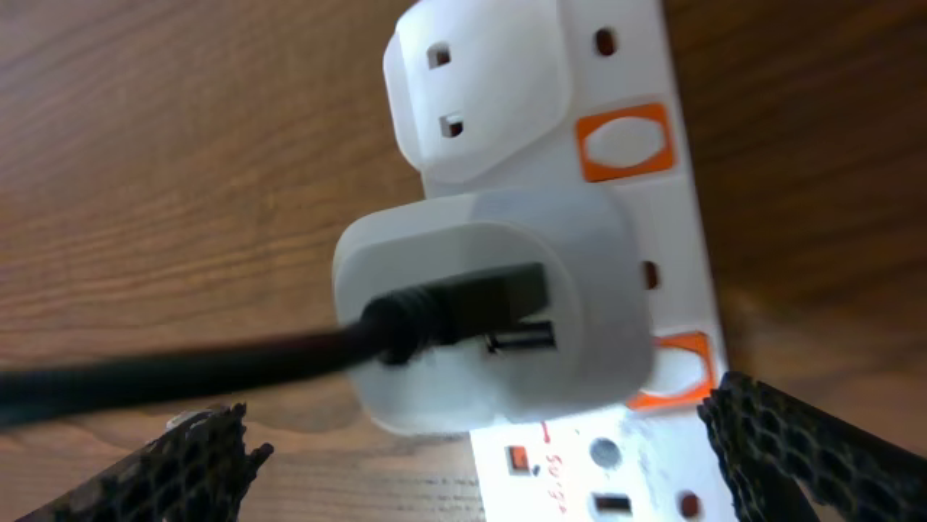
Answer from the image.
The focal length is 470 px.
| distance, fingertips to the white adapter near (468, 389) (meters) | 0.01 |
